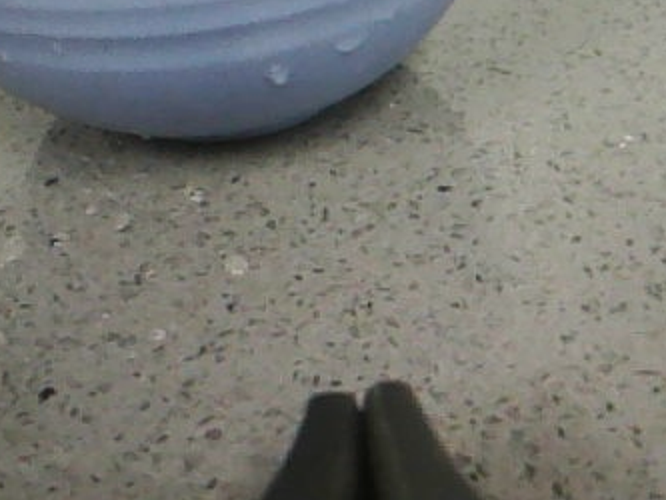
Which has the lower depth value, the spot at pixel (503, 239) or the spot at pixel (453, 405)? spot at pixel (453, 405)
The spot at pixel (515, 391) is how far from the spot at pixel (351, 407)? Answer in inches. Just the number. 2.6
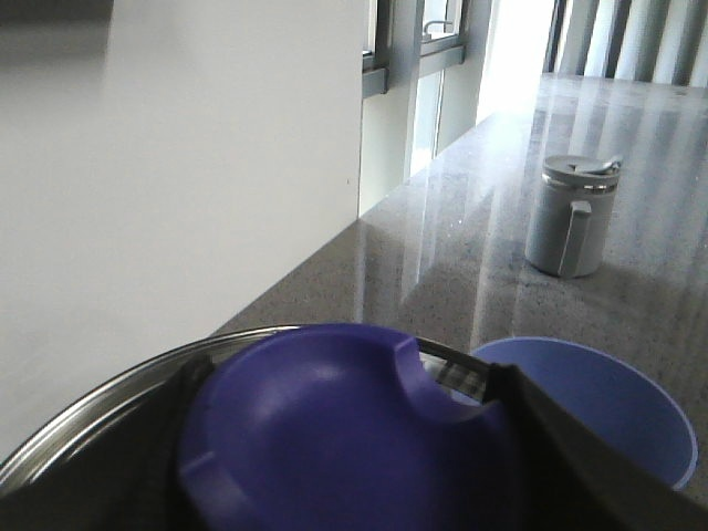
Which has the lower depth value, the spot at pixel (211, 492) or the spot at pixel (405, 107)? spot at pixel (211, 492)
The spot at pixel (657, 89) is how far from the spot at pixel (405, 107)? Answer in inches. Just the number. 38.6
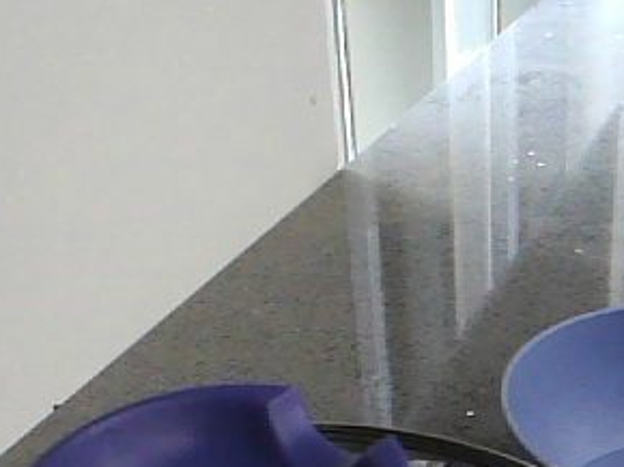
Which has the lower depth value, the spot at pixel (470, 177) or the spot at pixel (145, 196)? spot at pixel (145, 196)
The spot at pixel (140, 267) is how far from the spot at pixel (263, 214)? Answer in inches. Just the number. 5.6
